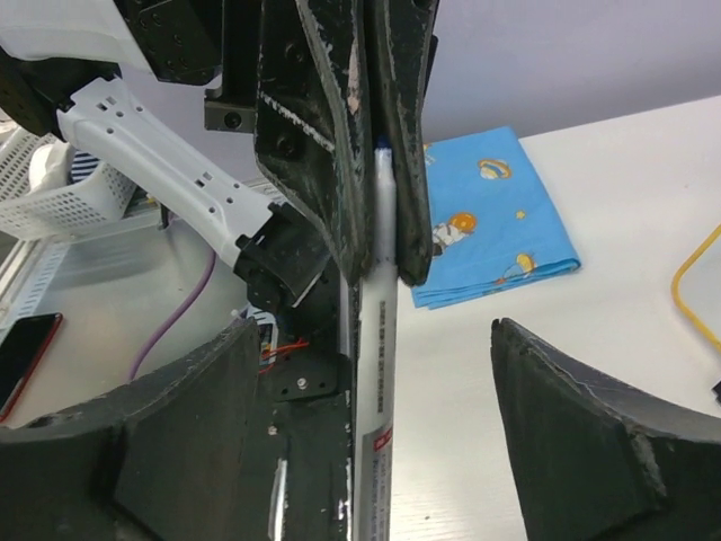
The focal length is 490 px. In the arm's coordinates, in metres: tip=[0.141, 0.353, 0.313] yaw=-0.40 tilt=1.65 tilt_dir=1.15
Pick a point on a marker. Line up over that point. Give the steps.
Marker: pixel (375, 338)
Where the gripper would land: (375, 326)
Offset right in the picture ≈ 0.004 m
Offset up in the picture ≈ -0.018 m
Picture right, in the arm's axes = (cos(yaw), sin(yaw)) = (cos(-0.40), sin(-0.40)) = (0.921, -0.389)
Picture up, in the arm's axes = (-sin(yaw), cos(yaw)) = (0.389, 0.921)
Move = offset right × picture right + offset up × picture up = 0.004 × (0.921, -0.389) + (-0.018) × (0.389, 0.921) = (-0.003, -0.018) m
New position = tip + move = (0.141, 0.353) + (-0.003, -0.018) = (0.138, 0.335) m
Distance to move = √((-0.003)² + (-0.018)²) = 0.018 m
Already lined up (within 0.02 m)? 0.018 < 0.02, so yes
